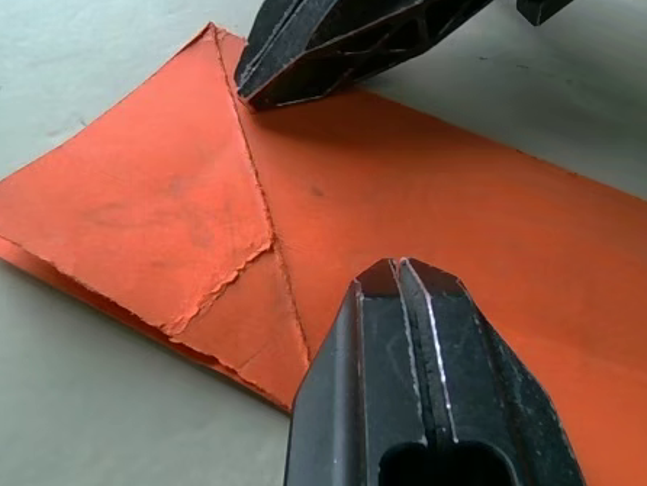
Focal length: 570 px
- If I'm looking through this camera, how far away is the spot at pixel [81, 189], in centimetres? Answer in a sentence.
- The camera sees the spot at pixel [81, 189] at a depth of 10 centimetres.
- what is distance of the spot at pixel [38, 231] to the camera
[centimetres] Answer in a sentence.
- The range from the camera to the spot at pixel [38, 231] is 10 centimetres.
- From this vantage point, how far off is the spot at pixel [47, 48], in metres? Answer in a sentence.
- The estimated depth of the spot at pixel [47, 48] from the camera is 0.13 metres.
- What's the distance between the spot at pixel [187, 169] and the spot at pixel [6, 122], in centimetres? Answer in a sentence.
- The segment joining the spot at pixel [187, 169] and the spot at pixel [6, 122] has a length of 4 centimetres.
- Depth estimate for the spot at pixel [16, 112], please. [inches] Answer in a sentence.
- The spot at pixel [16, 112] sits 5 inches from the camera.
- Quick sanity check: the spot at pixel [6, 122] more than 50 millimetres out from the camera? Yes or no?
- Yes
